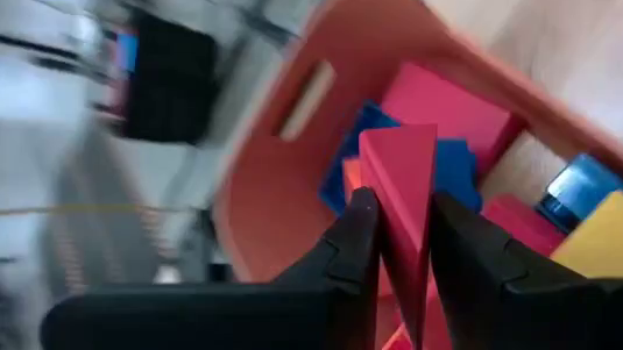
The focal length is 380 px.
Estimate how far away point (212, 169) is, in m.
1.812
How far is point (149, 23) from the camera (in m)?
1.600
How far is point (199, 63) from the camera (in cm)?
177.1
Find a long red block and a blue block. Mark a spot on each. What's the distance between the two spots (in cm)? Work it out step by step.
Long red block: at (398, 148), depth ≈ 10.7 cm
Blue block: at (579, 188), depth ≈ 13.4 cm
Difference across the image ≈ 6.9 cm
Depth difference = 13.4 - 10.7 = 2.7 cm
Total distance = √(difference across the image² + depth difference²) = √(6.9² + 2.7²) = 7.4 cm
